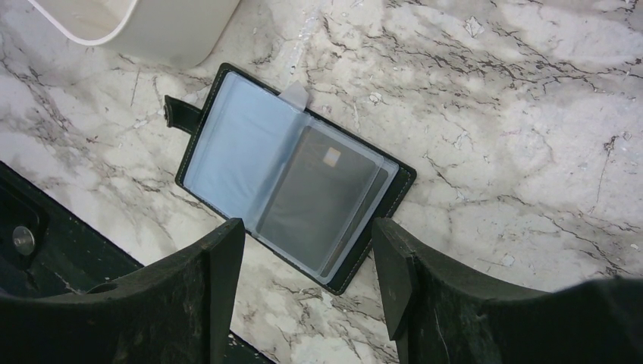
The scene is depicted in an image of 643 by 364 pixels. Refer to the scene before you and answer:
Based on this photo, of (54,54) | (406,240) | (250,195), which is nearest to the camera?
(406,240)

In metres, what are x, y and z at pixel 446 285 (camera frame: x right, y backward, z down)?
(0.027, -0.073, 0.023)

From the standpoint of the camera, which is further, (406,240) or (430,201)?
(430,201)

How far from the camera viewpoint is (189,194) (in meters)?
0.265

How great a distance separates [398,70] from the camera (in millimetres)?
206

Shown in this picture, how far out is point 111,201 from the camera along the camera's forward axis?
291mm

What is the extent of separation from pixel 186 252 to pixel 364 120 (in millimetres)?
147

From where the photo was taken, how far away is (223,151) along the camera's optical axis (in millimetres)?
238

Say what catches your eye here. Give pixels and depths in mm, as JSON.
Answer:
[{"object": "black rail", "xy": [30, 227], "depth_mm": 317}, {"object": "card holder", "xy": [291, 178], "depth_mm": 225}, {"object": "dark card", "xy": [318, 197], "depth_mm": 220}]

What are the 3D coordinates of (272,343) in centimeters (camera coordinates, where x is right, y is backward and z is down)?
(-4.1, -25.8, 12.5)

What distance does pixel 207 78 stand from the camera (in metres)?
0.247

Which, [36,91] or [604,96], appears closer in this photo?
[604,96]

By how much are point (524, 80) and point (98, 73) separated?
0.322 meters

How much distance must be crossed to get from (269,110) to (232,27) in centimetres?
7.0

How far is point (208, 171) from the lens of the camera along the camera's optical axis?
24.5cm

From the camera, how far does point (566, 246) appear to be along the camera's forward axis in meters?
0.189

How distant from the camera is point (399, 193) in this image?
0.684 feet

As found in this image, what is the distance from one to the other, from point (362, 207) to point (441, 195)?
5.0cm
